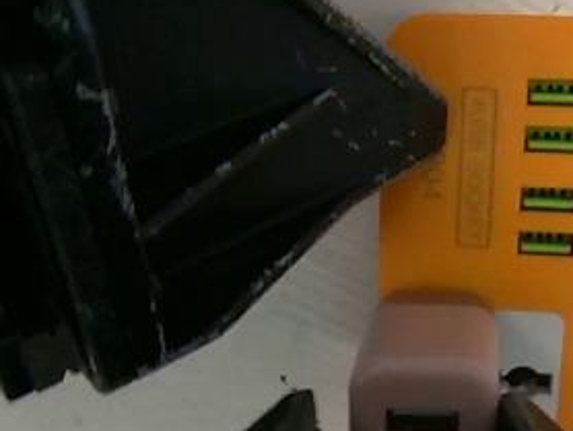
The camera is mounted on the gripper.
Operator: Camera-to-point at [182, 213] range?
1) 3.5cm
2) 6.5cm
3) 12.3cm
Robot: 3)
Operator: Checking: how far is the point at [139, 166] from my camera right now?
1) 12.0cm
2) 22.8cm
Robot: 1)
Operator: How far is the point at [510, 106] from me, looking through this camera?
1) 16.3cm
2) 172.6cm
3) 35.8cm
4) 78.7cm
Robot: 1)
